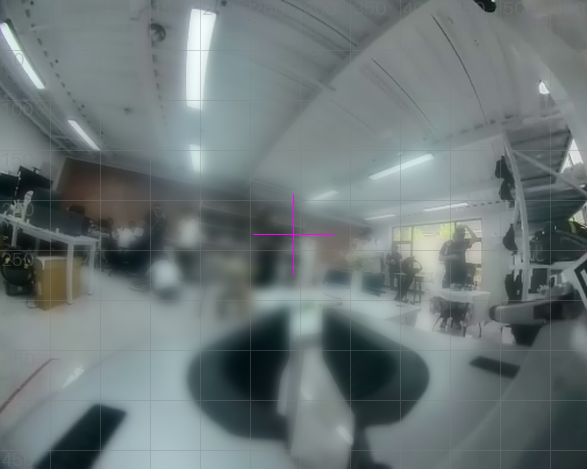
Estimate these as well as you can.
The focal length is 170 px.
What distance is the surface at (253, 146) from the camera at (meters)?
Roughly 3.07 metres
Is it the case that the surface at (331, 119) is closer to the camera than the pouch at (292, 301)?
No
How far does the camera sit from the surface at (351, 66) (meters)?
Roughly 1.17 metres
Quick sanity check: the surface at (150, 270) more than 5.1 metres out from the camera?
No
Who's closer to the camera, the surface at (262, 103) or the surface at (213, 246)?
The surface at (262, 103)
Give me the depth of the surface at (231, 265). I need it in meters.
Roughly 2.41 metres
